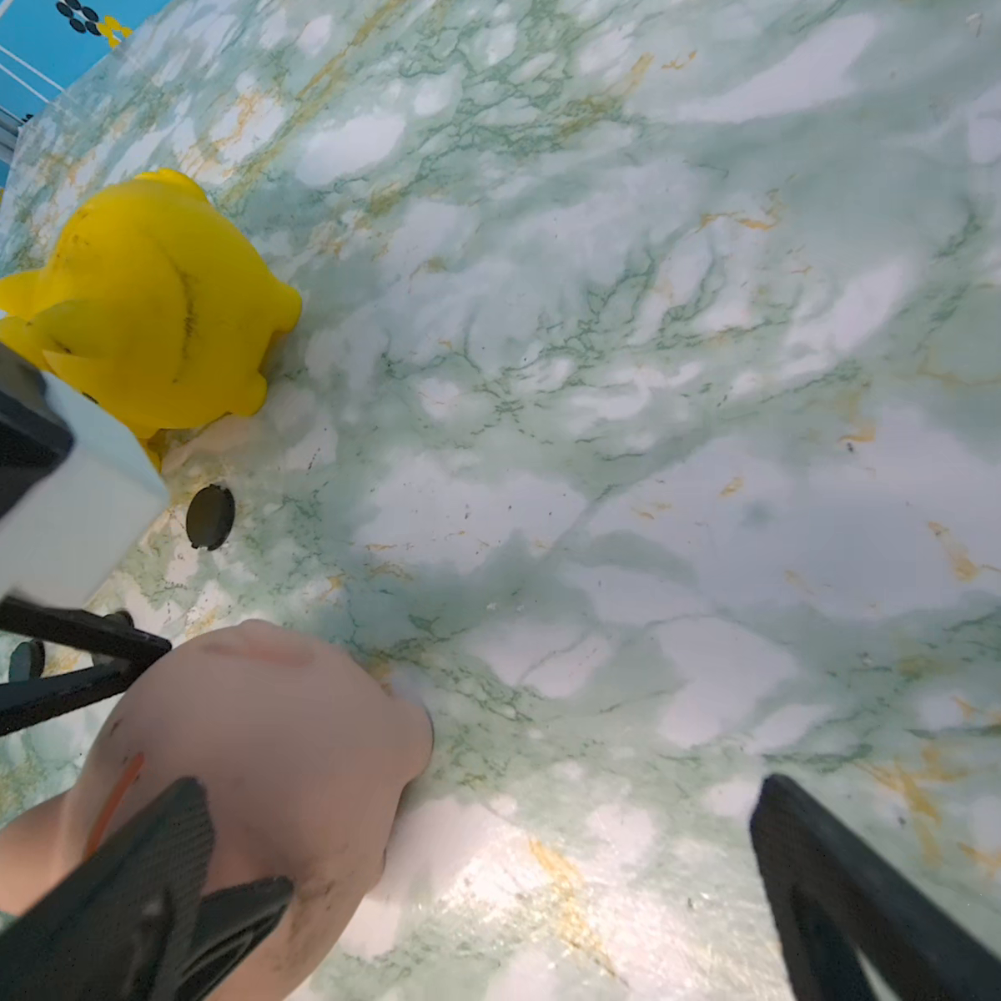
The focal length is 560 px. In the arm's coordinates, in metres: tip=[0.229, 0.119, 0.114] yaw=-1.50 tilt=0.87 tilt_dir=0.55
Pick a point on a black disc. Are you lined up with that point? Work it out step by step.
Black disc: pixel (210, 515)
Where the gripper would land, going straight down: (624, 740)
Offset right in the picture ≈ -0.217 m
Offset up in the picture ≈ 0.094 m
Picture right, in the arm's axes = (cos(yaw), sin(yaw)) = (cos(-1.50), sin(-1.50)) = (0.071, -0.997)
Picture up, in the arm's axes = (-sin(yaw), cos(yaw)) = (0.997, 0.071)
Move = offset right * picture right + offset up * picture up = -0.217 * (0.071, -0.997) + 0.094 * (0.997, 0.071) = (0.078, 0.223) m
Goal = tip + move = (0.229, 0.119) + (0.078, 0.223) = (0.307, 0.342) m
Length of the move = sqrt(0.078^2 + 0.223^2) = 0.236 m
Lined up (within 0.02 m)? 0.236 >= 0.02, so no
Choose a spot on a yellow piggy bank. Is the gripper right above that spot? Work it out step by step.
Yellow piggy bank: pixel (154, 310)
Where the gripper would land, going straight down: (624, 740)
Offset right in the picture ≈ -0.178 m
Offset up in the picture ≈ 0.162 m
Picture right, in the arm's axes = (cos(yaw), sin(yaw)) = (cos(-1.50), sin(-1.50)) = (0.071, -0.997)
Picture up, in the arm's axes = (-sin(yaw), cos(yaw)) = (0.997, 0.071)
Move = offset right * picture right + offset up * picture up = -0.178 * (0.071, -0.997) + 0.162 * (0.997, 0.071) = (0.149, 0.189) m
Goal = tip + move = (0.229, 0.119) + (0.149, 0.189) = (0.378, 0.308) m
Length of the move = sqrt(0.149^2 + 0.189^2) = 0.241 m
Lined up (within 0.02 m)? 0.241 >= 0.02, so no
